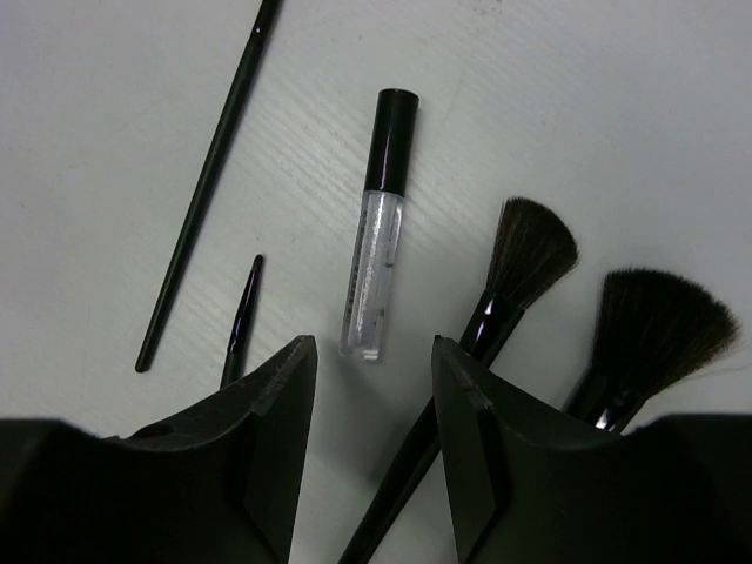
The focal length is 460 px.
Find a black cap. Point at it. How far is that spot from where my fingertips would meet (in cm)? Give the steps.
Where the fingertips would meet: at (372, 345), depth ≈ 14.9 cm
Black cap: at (390, 141), depth ≈ 15.0 cm
Ahead = object depth - fingertip depth = 15.0 - 14.9 = 0.1 cm
Right of the fingertips ≈ 0.6 cm
Down from the fingertips ≈ -6.6 cm
Total distance = sqrt(ahead^2 + right^2 + down^2) = sqrt(0.1^2 + 0.6^2 + (-6.6)^2) = 6.6 cm
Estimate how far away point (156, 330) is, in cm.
16.8
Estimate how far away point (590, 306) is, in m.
0.157
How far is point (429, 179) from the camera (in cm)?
16.0
